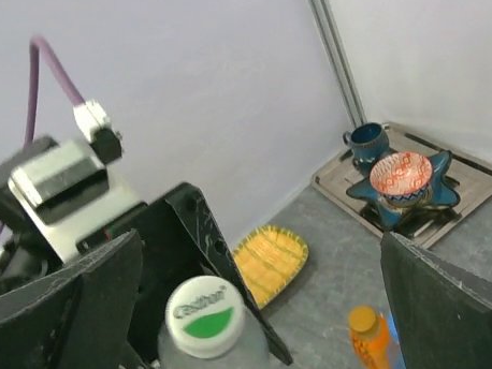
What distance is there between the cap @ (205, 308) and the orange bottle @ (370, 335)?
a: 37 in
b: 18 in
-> b
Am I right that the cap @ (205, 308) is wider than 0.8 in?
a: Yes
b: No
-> a
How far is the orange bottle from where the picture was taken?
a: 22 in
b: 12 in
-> a
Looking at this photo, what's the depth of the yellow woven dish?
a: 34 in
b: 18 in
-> a
